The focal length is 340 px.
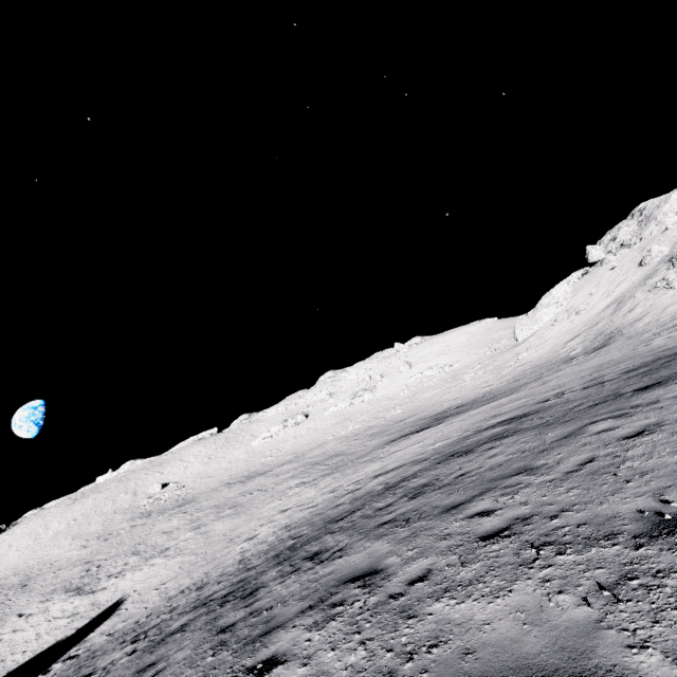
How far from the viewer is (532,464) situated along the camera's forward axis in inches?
302

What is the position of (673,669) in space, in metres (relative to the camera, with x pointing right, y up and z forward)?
(2.19, -2.16, 2.21)

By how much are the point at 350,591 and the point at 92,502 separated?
245 feet

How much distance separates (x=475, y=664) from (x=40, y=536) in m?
76.1

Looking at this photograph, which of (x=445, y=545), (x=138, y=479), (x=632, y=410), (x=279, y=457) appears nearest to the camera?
(x=445, y=545)

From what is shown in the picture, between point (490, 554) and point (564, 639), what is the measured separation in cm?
190

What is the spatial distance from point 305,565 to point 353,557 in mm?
2321

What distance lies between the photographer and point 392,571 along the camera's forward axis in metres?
5.43

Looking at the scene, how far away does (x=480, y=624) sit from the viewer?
11.2 ft

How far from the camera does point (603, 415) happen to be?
368 inches

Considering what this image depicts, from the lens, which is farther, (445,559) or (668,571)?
(445,559)

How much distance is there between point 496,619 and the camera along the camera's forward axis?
11.1 feet

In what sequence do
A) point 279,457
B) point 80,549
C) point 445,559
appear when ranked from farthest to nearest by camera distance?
1. point 279,457
2. point 80,549
3. point 445,559

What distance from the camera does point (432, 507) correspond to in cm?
812

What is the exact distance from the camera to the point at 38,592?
3234 cm

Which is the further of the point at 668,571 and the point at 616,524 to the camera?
the point at 616,524

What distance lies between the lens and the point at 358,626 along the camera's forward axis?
4.37 m

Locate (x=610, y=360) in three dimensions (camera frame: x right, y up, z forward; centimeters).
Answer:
(1906, -152, 2369)

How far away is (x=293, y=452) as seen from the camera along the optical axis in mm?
58250

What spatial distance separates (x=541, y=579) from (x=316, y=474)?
105ft

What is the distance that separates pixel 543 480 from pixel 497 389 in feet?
115

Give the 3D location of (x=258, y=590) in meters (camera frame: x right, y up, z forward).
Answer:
(-2.09, -6.59, 8.84)

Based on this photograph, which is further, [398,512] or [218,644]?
[398,512]
